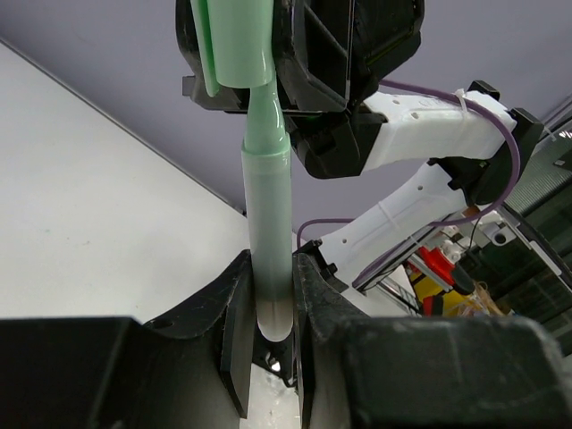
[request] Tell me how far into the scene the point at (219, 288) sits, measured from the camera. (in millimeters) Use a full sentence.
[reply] From the lens, the point at (219, 288) is about 101mm away.
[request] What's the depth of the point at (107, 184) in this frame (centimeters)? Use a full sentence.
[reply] In camera coordinates, the point at (107, 184) has a depth of 52.0cm.
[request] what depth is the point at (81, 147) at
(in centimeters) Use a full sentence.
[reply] Along the camera's viewing axis, the point at (81, 147) is 53.6cm out.
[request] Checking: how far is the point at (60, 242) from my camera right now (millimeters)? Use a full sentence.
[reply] Measured from the camera, the point at (60, 242) is 398mm away.
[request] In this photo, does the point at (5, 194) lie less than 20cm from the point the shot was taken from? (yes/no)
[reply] no
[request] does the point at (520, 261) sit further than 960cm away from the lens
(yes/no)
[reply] no
